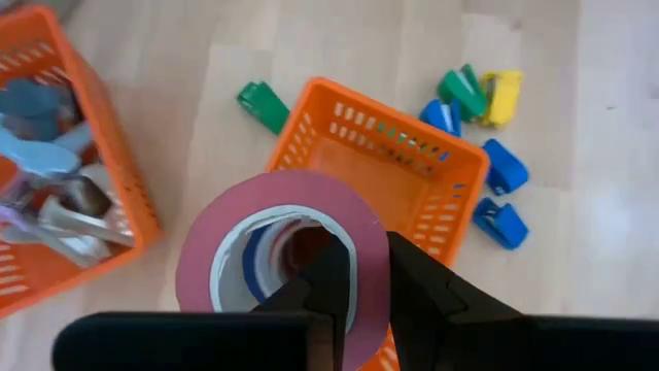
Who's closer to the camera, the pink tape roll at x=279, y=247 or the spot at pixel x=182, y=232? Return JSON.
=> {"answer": "pink tape roll at x=279, y=247"}
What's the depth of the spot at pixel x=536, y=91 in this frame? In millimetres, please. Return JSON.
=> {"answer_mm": 255}
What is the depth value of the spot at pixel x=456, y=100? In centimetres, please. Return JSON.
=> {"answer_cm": 23.6}
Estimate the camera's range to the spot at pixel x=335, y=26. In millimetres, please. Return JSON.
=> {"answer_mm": 252}
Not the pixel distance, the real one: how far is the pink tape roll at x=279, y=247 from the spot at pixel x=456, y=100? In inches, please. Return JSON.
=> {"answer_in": 7.0}
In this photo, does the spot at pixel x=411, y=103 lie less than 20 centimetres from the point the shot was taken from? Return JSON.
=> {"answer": false}
